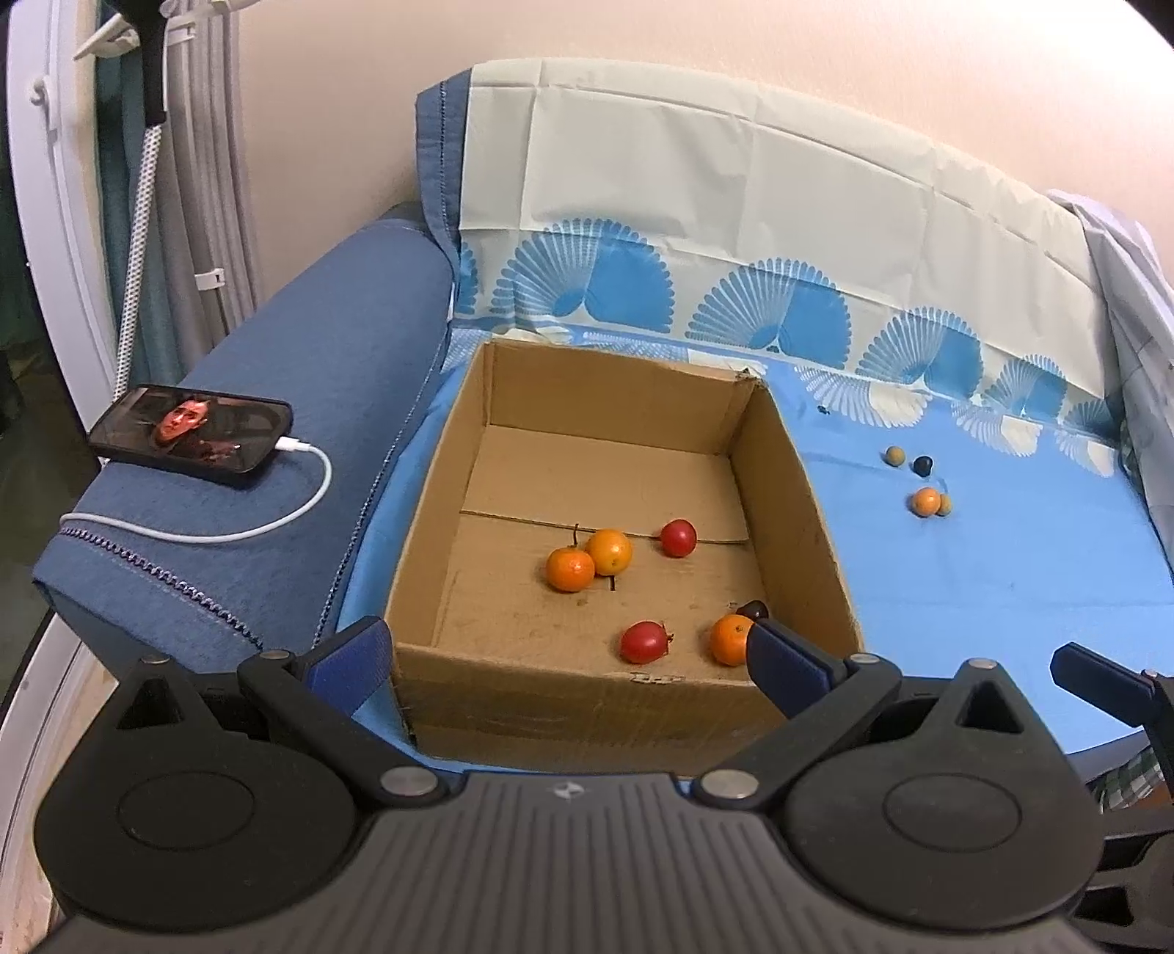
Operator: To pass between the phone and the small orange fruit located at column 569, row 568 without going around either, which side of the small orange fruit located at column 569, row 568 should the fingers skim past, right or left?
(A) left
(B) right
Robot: A
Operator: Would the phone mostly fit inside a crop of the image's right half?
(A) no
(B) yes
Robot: A
